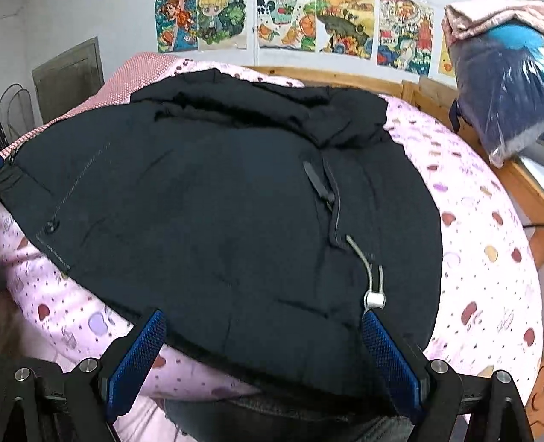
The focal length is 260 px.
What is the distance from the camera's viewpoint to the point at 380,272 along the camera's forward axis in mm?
144

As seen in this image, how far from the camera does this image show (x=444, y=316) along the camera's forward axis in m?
0.147

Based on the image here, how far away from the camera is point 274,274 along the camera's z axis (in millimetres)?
133

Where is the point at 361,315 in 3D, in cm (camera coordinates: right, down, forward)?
(4.8, 5.0, 12.9)

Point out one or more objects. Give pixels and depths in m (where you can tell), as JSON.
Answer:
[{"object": "toggle", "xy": [373, 299], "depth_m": 0.132}, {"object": "fan", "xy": [13, 109]}]

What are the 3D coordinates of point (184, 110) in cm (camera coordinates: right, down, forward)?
(-11.9, -15.4, 32.6)

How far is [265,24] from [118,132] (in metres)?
1.072

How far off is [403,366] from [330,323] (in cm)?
6.0

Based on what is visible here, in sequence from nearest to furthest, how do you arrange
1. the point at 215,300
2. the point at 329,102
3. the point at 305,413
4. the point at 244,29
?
the point at 215,300, the point at 305,413, the point at 329,102, the point at 244,29

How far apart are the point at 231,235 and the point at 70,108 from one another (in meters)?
2.075

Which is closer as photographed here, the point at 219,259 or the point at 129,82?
the point at 219,259

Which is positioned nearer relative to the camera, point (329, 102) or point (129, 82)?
point (329, 102)

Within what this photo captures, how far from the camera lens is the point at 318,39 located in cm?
91.6

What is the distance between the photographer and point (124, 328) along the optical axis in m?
0.139

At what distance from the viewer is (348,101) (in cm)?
44.1

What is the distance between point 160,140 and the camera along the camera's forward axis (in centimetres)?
20.8

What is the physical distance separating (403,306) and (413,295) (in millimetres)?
12

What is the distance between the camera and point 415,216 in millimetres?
183
